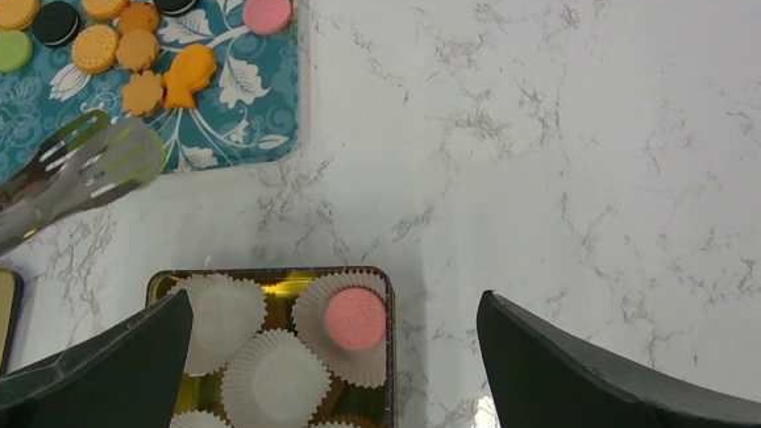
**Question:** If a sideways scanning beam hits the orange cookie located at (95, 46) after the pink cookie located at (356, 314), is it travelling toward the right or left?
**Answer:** left

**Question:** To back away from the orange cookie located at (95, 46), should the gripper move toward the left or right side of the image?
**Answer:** right

